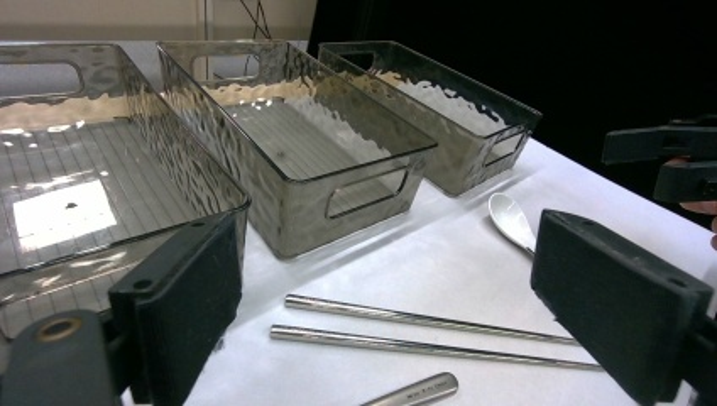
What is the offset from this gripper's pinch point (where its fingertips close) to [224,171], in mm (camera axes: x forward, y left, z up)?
(114, 93, 27)

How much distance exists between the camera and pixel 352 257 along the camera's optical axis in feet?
0.978

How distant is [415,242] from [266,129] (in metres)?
0.219

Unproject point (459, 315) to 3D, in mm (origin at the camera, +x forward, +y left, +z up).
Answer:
(276, -76, -84)

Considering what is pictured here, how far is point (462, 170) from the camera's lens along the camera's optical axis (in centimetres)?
38.2

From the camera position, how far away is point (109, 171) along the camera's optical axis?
31.1cm

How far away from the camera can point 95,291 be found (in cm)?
22.1

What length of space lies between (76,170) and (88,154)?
24 millimetres

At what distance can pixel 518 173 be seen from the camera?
1.572ft

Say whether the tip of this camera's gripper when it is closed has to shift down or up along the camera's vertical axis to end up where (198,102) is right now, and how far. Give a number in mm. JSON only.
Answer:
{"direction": "up", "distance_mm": 96}

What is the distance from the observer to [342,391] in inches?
8.41

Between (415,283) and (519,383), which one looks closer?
(519,383)

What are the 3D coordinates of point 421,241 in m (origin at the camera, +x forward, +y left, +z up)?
(0.333, -0.058, -0.034)

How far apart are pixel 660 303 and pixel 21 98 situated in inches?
17.71

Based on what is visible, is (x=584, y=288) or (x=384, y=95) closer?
(x=584, y=288)

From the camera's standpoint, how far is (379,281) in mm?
285

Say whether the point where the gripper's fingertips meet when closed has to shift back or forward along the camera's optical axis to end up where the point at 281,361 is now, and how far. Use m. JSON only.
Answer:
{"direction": "forward", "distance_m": 0.107}

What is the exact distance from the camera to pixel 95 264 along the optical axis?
163 millimetres

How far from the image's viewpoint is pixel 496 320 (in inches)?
11.03

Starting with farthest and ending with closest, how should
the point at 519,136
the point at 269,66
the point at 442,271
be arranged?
the point at 269,66 > the point at 519,136 > the point at 442,271

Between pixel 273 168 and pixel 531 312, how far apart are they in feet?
0.760

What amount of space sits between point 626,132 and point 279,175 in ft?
0.858

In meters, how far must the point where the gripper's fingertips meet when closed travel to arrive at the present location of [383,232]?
0.219

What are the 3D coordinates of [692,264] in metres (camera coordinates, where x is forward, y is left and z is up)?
(0.401, -0.367, -0.067)

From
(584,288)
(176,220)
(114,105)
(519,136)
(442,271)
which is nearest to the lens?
(584,288)

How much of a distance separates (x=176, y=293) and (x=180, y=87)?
1.116 ft

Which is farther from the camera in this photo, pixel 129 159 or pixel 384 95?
pixel 384 95
